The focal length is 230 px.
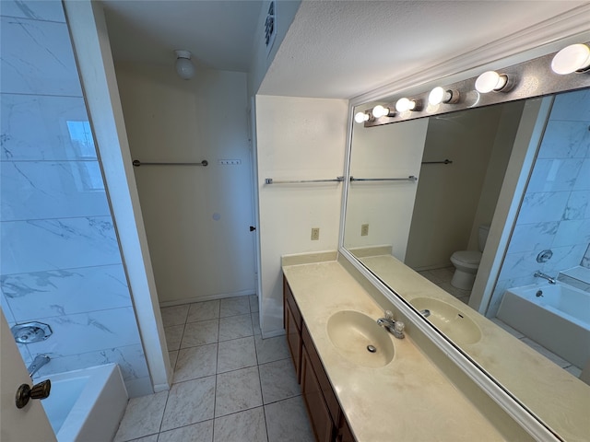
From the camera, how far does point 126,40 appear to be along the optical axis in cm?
148

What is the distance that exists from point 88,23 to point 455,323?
2.10 metres

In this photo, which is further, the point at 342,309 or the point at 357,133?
the point at 357,133

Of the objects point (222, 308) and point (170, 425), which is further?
point (222, 308)

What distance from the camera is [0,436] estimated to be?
23.5 inches

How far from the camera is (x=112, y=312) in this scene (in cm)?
142

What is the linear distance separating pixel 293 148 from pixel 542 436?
1.72 meters

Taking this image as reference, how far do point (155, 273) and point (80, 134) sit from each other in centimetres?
173

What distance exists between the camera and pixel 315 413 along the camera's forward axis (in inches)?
48.1

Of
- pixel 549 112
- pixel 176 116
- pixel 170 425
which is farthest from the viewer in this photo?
pixel 176 116

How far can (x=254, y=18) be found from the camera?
1.25 m

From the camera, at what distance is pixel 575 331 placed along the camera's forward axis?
686mm

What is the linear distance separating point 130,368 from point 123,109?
6.68 ft

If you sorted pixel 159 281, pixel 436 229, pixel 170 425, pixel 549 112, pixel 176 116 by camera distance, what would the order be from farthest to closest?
1. pixel 159 281
2. pixel 176 116
3. pixel 170 425
4. pixel 436 229
5. pixel 549 112

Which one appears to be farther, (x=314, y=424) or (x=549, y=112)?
(x=314, y=424)

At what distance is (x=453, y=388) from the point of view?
36.1 inches

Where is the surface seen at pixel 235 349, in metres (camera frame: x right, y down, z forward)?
(-0.54, 1.17, 2.06)

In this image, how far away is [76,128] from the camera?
3.62 feet

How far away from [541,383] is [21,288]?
234 centimetres

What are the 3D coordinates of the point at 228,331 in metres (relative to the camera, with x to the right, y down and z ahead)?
(-0.67, 1.11, 2.26)

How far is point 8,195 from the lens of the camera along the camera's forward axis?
1.10 meters

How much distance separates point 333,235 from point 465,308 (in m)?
1.13

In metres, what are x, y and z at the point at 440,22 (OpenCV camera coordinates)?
(0.40, -0.55, 0.63)
